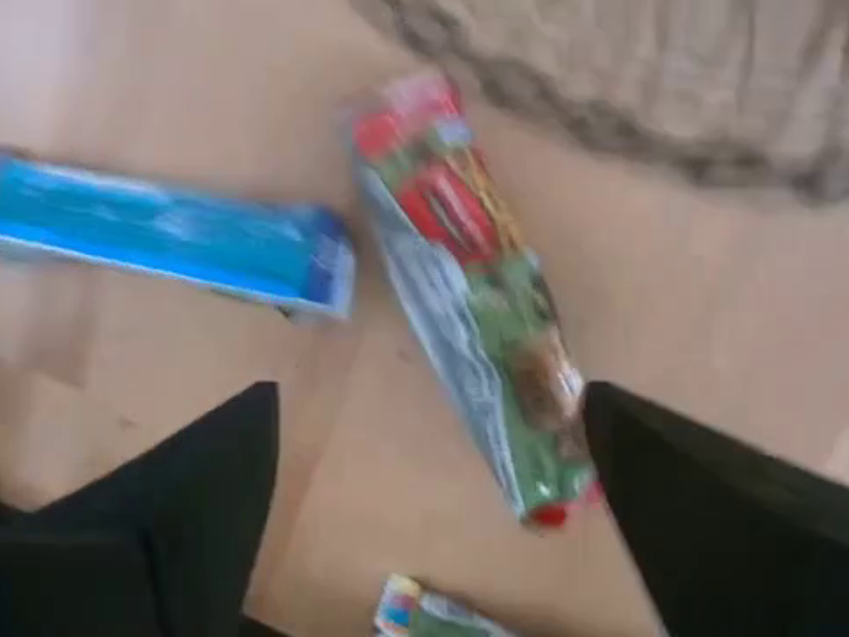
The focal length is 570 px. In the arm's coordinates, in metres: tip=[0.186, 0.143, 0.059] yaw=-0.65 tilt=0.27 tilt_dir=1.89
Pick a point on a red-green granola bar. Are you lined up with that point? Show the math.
Red-green granola bar: at (478, 303)
Where the gripper would land: (459, 343)
Gap right in the picture ≈ 0.005 m
Gap up in the picture ≈ 0.011 m
Picture right, in the arm's axes = (cos(yaw), sin(yaw)) = (cos(-0.65), sin(-0.65)) = (0.796, -0.605)
Picture up, in the arm's axes = (-sin(yaw), cos(yaw)) = (0.605, 0.796)
Move = gap right × picture right + gap up × picture up = 0.005 × (0.796, -0.605) + 0.011 × (0.605, 0.796) = (0.011, 0.006) m
Target = tip + move = (0.186, 0.143) + (0.011, 0.006) = (0.197, 0.149) m
Length of the move = √(0.011² + 0.006²) = 0.013 m
Lined up (within 0.02 m)? 0.013 < 0.02, so yes
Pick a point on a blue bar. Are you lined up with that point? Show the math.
Blue bar: at (151, 230)
Where the gripper would land: (459, 343)
Gap right in the picture ≈ -0.089 m
Gap up in the picture ≈ 0.030 m
Picture right, in the arm's axes = (cos(yaw), sin(yaw)) = (cos(-0.65), sin(-0.65)) = (0.796, -0.605)
Picture up, in the arm's axes = (-sin(yaw), cos(yaw)) = (0.605, 0.796)
Move = gap right × picture right + gap up × picture up = -0.089 × (0.796, -0.605) + 0.030 × (0.605, 0.796) = (-0.053, 0.078) m
Target = tip + move = (0.186, 0.143) + (-0.053, 0.078) = (0.133, 0.221) m
Length of the move = √((-0.053)² + 0.078²) = 0.094 m
Lined up (within 0.02 m)? 0.094 ≥ 0.02, so no
